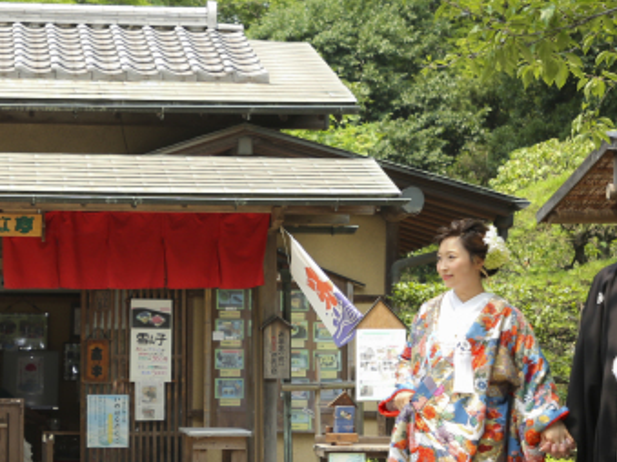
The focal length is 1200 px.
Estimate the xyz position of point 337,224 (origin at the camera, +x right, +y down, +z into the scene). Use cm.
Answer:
(22, -5, 965)

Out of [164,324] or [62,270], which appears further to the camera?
[164,324]

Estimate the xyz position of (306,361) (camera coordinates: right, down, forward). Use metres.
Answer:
(-0.02, 1.26, 11.63)

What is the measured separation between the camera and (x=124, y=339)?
1137 centimetres

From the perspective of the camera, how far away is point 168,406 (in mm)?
11438

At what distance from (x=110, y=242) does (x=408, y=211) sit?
3.07 m

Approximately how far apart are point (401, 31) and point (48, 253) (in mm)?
15758

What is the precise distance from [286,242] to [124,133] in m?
2.10

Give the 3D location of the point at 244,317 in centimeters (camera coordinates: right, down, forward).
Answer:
(-53, 71, 982)

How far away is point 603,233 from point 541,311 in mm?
3915

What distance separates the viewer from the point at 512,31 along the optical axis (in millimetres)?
6250

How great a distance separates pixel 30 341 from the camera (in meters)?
13.2

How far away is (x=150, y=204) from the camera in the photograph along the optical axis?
8591 mm

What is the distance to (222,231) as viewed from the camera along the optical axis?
31.0 ft

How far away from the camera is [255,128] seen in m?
10.4

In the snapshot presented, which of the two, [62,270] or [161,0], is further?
[161,0]

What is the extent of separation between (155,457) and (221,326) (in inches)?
70.3

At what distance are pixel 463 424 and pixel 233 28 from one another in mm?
7463

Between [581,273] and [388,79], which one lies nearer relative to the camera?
[581,273]

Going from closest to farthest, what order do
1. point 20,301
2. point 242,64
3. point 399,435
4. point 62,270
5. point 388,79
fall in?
point 399,435 < point 62,270 < point 242,64 < point 20,301 < point 388,79

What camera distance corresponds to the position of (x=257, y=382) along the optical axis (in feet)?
30.8

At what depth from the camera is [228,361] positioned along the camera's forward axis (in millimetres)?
10618

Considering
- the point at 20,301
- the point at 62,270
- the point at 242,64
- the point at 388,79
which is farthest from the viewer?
the point at 388,79
